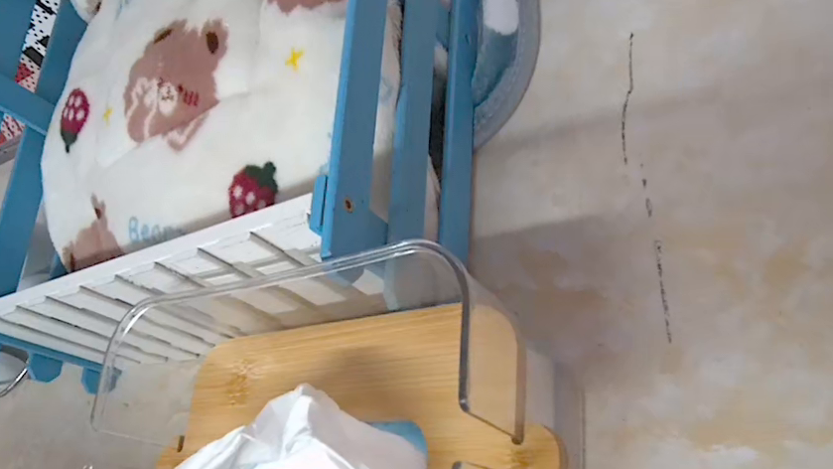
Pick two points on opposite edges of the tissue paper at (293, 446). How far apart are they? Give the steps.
True size ≈ 7.7 cm
Edges: (222, 437), (425, 465)
Size in the image = √((425 − 222)² + (465 − 437)²) = 205 px
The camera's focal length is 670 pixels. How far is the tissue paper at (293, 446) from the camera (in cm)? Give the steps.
Distance = focal length × true size ÷ size in the image = 670 × 7.7 ÷ 205 = 25.2 cm
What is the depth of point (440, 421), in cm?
24.2
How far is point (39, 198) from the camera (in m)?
0.456
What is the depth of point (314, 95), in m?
0.307
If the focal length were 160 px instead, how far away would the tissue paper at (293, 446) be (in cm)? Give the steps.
Distance = focal length × true size ÷ size in the image = 160 × 7.7 ÷ 205 = 6.0 cm
